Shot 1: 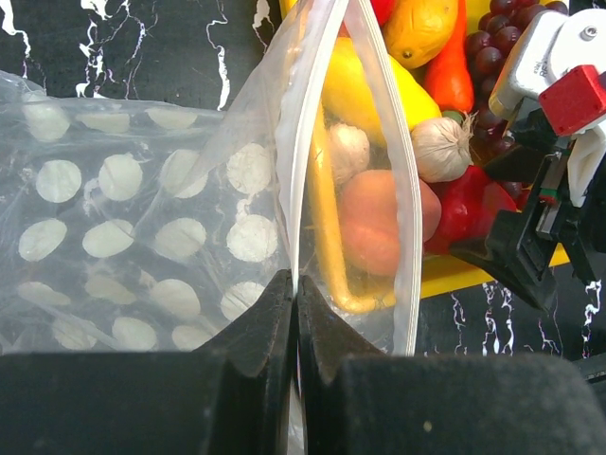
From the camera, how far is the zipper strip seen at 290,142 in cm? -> roughly 12.7 centimetres
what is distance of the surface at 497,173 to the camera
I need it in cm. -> roughly 31.8 centimetres
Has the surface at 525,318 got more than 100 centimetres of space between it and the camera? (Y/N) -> N
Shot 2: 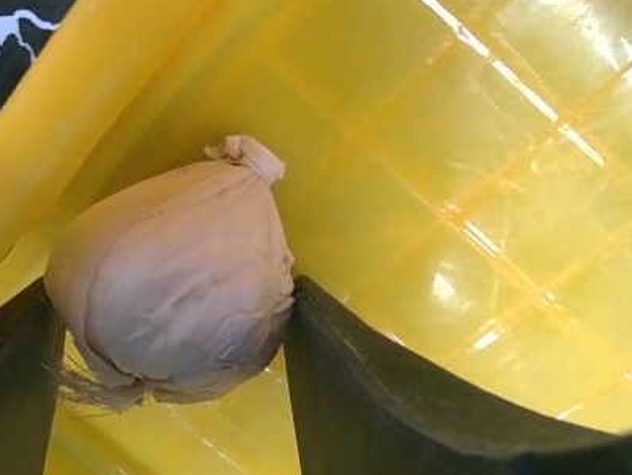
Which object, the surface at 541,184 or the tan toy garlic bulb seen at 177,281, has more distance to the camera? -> the surface at 541,184
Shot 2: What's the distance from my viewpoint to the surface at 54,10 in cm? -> roughly 13.2 centimetres
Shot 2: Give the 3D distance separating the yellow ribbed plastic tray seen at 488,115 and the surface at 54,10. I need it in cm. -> roughly 8.9 centimetres
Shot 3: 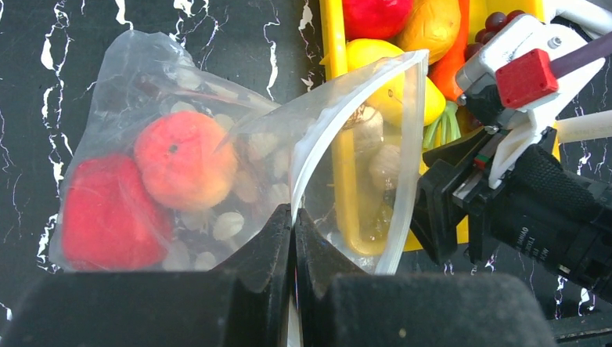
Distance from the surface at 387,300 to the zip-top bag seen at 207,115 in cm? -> roughly 29.1 centimetres
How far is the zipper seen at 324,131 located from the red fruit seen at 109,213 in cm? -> roughly 22.4 centimetres
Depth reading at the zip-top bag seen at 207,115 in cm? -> roughly 29.9 centimetres
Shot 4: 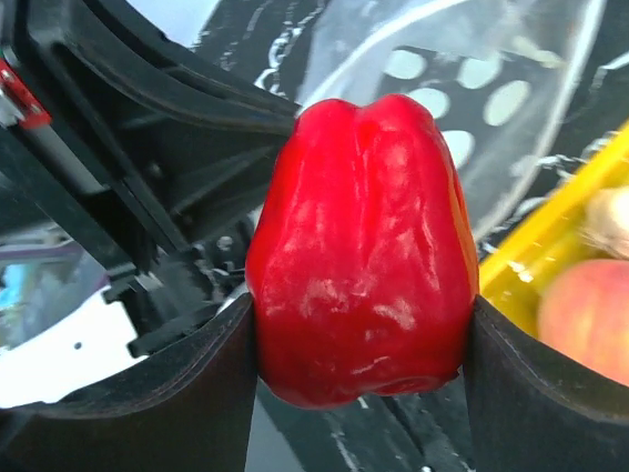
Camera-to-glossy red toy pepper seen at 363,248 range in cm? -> roughly 11.9 centimetres
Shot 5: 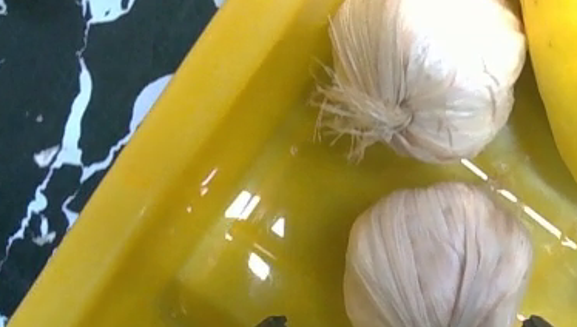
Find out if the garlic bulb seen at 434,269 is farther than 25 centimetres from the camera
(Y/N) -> N
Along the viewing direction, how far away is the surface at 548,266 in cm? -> roughly 18.1 centimetres
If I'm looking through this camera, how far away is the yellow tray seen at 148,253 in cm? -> roughly 15.1 centimetres
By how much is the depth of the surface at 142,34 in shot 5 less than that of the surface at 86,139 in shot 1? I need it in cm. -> 9.1 centimetres
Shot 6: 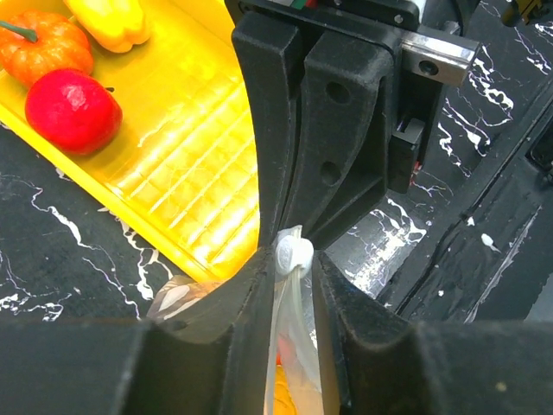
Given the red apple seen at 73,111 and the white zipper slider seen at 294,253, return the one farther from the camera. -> the red apple
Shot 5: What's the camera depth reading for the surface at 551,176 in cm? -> roughly 17.8 centimetres
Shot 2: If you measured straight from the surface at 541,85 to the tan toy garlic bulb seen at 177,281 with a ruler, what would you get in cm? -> roughly 7.5 centimetres
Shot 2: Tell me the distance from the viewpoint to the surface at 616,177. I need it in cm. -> roughly 14.0 centimetres
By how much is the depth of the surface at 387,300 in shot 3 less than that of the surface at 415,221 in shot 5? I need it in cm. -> 11.8 centimetres
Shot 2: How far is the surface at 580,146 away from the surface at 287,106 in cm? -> roughly 5.5 centimetres
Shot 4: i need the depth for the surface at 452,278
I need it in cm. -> roughly 11.8 centimetres
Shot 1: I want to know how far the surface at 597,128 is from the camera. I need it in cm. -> roughly 17.5 centimetres
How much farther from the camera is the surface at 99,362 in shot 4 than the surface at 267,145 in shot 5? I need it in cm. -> 16.2 centimetres
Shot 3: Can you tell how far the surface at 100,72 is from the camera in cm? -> roughly 29.4 centimetres
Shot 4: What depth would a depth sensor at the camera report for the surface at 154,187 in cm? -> roughly 17.5 centimetres
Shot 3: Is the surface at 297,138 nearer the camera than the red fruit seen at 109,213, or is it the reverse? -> the surface at 297,138
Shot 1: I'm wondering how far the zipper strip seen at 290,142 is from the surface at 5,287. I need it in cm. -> roughly 24.9 centimetres
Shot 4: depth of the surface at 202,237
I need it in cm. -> roughly 20.6 centimetres
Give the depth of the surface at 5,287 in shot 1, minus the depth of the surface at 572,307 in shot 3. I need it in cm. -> -16.5 centimetres
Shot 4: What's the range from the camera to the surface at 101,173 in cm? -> roughly 15.4 centimetres
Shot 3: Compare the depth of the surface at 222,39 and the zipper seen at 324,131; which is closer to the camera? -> the zipper seen at 324,131
